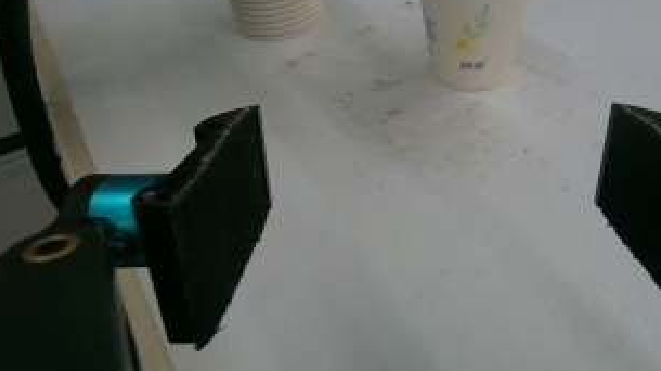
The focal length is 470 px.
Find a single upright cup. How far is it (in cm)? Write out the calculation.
Pixel: (477, 3)
Opposite edges: (421, 8), (525, 8)
Apparent size = 525 - 421 = 104 px
True size: about 6.0 cm
Distance = focal length * true size / apparent size = 470 * 6.0 / 104 = 27.1 cm
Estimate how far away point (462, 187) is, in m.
0.24
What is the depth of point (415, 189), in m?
0.25
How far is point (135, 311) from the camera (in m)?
0.21
